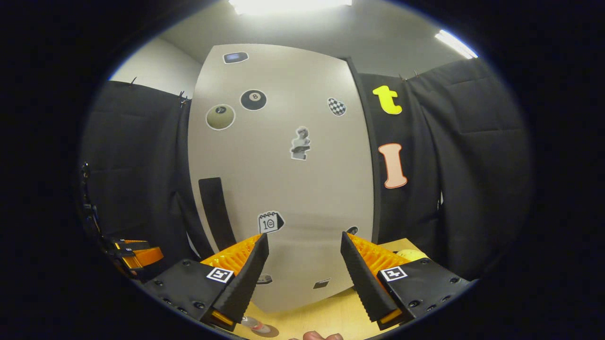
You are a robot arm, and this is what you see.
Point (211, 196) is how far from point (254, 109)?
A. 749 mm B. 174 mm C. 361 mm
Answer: B. 174 mm
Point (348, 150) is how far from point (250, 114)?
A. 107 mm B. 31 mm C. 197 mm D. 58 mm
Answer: C. 197 mm
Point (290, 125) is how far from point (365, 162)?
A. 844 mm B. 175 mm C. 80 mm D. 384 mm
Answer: B. 175 mm
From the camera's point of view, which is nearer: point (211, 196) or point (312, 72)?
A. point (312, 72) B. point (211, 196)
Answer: B. point (211, 196)
